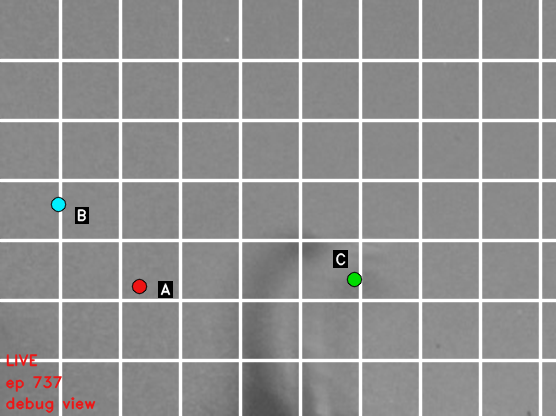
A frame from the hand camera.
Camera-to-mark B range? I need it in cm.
Roughly 15.4 centimeters.
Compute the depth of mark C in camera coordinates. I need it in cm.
Roughly 16.9 centimeters.
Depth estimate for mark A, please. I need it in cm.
Roughly 15.3 centimeters.
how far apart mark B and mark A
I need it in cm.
Roughly 2.5 centimeters.
